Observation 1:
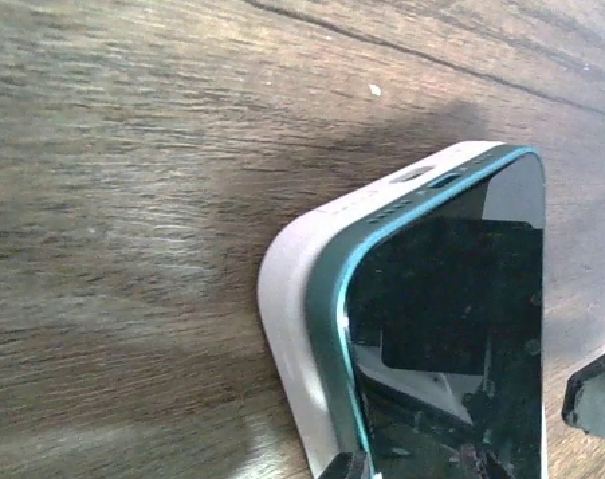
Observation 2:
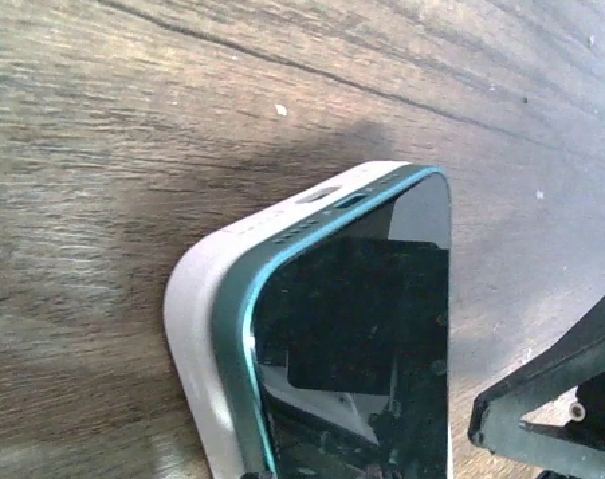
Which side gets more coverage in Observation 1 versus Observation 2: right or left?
left
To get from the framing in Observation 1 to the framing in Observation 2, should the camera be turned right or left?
right
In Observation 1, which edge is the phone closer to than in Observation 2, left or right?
right
